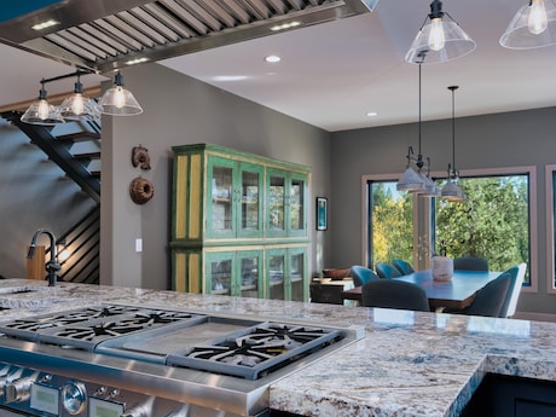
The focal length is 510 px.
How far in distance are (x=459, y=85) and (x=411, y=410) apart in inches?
194

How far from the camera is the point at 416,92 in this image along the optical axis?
217 inches

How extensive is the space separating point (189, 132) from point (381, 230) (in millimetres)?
3641

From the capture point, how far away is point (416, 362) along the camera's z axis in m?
1.22

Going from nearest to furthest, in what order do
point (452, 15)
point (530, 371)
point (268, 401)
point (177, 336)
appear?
point (268, 401)
point (530, 371)
point (177, 336)
point (452, 15)

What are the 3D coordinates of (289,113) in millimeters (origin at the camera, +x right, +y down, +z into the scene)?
(135, -1185, 6331)

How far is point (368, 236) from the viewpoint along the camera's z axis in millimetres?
7384

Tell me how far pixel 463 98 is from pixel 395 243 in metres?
2.23

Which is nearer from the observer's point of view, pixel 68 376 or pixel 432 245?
pixel 68 376

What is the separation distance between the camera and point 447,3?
11.1 ft

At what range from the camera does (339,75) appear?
481cm

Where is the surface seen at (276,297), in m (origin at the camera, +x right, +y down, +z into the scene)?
(-0.02, 0.91, 5.17)

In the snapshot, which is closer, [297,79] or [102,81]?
[102,81]

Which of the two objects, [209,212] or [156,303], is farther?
[209,212]

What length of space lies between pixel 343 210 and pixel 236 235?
3314 mm

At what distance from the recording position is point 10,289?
2.65 meters

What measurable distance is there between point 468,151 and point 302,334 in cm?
595

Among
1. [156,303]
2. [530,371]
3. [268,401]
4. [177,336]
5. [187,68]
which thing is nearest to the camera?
[268,401]

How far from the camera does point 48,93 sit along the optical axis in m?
4.47

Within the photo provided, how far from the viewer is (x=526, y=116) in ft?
21.2

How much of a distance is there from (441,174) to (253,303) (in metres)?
5.27

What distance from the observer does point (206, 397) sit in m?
1.00

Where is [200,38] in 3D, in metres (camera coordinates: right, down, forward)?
(-0.24, -0.53, 1.57)
